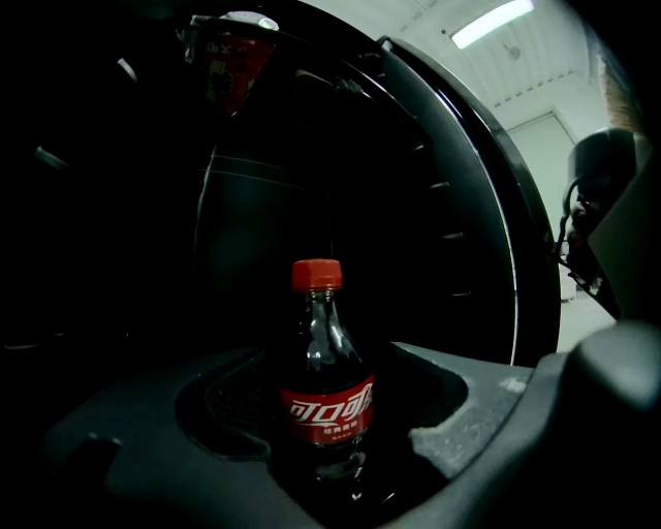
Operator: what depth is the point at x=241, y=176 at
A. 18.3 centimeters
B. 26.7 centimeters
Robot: B. 26.7 centimeters
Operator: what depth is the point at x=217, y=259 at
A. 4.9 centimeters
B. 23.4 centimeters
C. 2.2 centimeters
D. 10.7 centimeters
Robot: B. 23.4 centimeters
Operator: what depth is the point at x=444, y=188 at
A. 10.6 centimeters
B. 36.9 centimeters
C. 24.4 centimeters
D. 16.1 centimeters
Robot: D. 16.1 centimeters
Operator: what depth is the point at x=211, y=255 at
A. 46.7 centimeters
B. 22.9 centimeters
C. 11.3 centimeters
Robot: B. 22.9 centimeters
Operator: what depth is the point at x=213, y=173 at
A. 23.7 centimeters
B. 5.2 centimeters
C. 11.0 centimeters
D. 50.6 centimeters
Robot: A. 23.7 centimeters
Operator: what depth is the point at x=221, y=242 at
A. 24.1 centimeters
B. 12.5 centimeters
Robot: A. 24.1 centimeters
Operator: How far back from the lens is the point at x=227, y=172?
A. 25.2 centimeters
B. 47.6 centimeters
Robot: A. 25.2 centimeters
